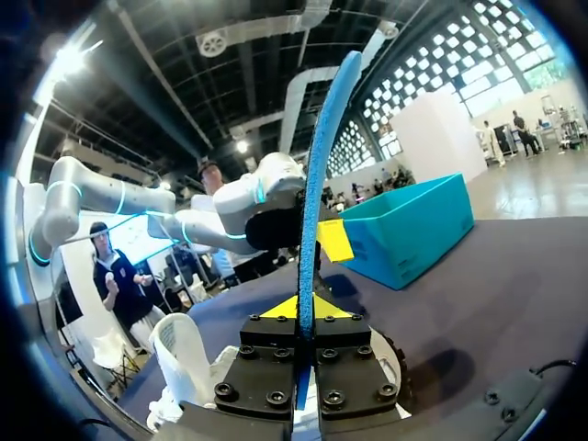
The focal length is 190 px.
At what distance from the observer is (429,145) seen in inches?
173.14

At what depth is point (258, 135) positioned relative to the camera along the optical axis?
6.516 metres

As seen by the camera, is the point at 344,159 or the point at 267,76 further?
the point at 344,159

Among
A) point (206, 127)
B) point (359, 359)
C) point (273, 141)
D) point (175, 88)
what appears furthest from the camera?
point (273, 141)

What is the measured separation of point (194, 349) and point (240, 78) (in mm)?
5657

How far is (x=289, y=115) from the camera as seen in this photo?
19.260 ft

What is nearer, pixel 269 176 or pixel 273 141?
pixel 269 176

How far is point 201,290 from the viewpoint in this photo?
344.2 centimetres

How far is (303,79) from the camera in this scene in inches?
176.08

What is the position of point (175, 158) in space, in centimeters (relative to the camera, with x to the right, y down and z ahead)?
(-459.1, -234.6, 529.2)

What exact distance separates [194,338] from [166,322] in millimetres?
31

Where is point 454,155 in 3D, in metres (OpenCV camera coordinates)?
(3.929, -1.874, 3.810)

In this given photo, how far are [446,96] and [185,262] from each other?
24.943 ft

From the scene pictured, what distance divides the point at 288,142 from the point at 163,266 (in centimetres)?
620.9

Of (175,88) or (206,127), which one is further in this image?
(206,127)

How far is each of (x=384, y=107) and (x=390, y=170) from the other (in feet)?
7.811

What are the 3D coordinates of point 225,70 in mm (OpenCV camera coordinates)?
(-2002, -3824, 3283)

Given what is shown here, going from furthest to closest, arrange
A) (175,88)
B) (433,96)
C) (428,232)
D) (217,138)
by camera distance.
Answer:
(217,138) → (433,96) → (175,88) → (428,232)

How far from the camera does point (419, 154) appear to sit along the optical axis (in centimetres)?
489.6

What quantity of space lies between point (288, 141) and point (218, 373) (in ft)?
25.693

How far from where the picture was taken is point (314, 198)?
0.264 feet

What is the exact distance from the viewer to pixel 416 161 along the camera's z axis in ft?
16.738

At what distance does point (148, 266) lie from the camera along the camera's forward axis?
2.191 metres
